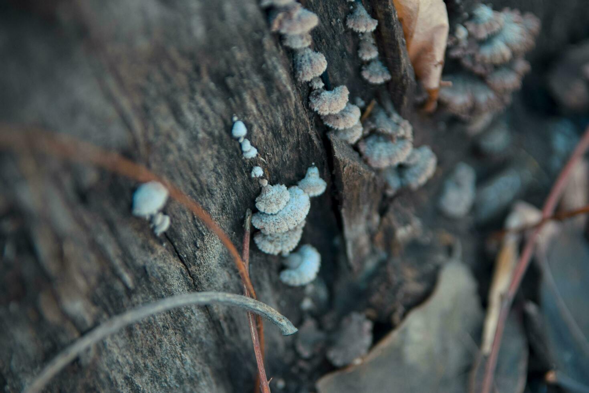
<question>How much distance separates the camera from the fan-shaped mushroom cap at (x=284, y=214)? Give it in cm. Leave out the unit.</question>
<answer>14.0</answer>
<question>How big is the fan-shaped mushroom cap at (x=284, y=214) along its longest side? Give it in cm. Leave out the unit.</question>
<answer>1.7</answer>
